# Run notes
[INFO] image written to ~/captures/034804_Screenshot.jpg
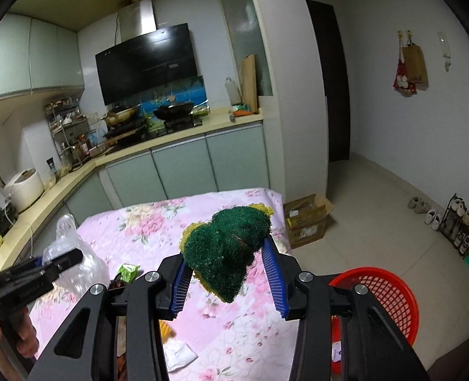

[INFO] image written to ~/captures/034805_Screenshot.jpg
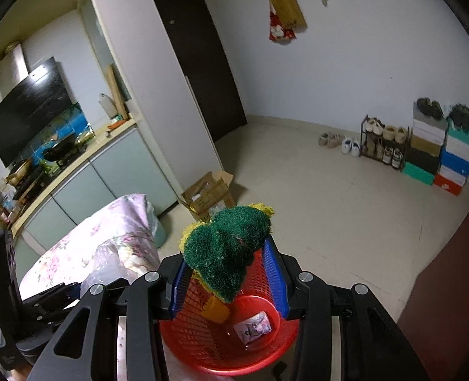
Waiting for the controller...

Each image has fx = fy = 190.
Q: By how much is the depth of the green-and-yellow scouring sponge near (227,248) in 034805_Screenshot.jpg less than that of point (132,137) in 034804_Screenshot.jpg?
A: 1146 mm
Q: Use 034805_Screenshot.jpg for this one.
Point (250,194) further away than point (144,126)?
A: yes
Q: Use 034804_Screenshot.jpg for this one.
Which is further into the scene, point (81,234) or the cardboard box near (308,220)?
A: the cardboard box near (308,220)
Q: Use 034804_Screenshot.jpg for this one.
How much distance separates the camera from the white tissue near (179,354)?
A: 182 mm
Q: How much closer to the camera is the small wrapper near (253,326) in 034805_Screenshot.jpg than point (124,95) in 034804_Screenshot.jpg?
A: 977 mm
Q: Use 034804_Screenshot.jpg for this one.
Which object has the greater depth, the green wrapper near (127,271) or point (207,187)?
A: point (207,187)
